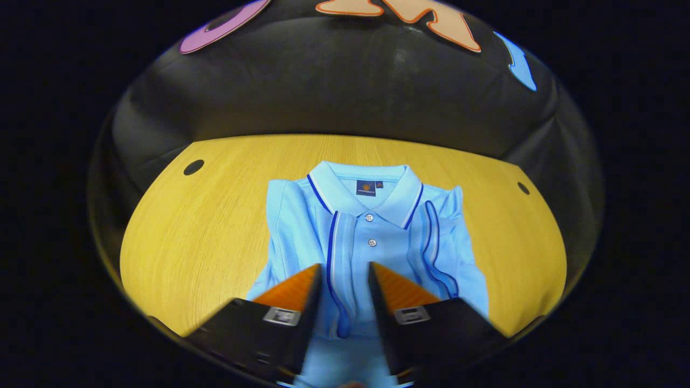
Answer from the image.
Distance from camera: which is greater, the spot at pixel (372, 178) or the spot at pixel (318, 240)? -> the spot at pixel (372, 178)
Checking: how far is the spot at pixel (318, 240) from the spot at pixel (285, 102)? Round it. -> 29 centimeters
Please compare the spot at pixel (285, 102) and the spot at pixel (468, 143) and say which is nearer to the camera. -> the spot at pixel (285, 102)
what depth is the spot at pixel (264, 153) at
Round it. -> 29 centimeters
